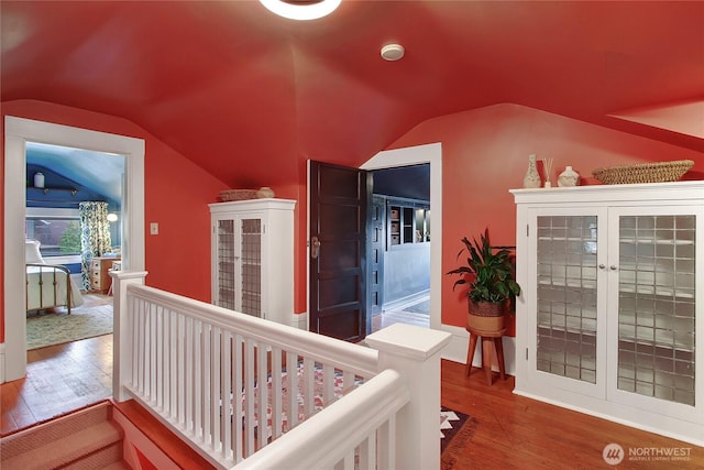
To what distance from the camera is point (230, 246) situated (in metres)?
3.69

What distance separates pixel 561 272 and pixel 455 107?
5.22ft

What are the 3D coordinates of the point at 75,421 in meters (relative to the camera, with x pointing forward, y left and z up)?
(2.16, 1.76, -1.18)

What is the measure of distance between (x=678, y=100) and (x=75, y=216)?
28.8 feet

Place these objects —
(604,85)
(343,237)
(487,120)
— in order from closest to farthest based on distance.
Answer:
(604,85)
(487,120)
(343,237)

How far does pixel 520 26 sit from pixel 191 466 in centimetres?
279

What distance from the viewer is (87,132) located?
2945 millimetres

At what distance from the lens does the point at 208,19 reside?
1867 millimetres

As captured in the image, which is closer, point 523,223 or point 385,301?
point 523,223

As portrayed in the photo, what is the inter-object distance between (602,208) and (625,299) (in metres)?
0.59

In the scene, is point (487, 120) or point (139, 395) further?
point (487, 120)

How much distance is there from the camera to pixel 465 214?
121 inches

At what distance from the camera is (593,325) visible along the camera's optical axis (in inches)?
88.4

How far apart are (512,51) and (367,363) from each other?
1889 millimetres

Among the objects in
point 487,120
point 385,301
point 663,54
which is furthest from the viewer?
point 385,301

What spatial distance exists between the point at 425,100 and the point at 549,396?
2415mm

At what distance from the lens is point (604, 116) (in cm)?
225

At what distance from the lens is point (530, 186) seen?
2502 millimetres

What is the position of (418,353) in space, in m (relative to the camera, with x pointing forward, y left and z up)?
(0.89, -0.17, -0.31)

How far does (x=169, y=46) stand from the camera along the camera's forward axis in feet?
6.84

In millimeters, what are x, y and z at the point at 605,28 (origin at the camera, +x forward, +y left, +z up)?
(1521, -1132, 923)

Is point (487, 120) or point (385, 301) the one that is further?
point (385, 301)

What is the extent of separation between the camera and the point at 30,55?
2.04 meters
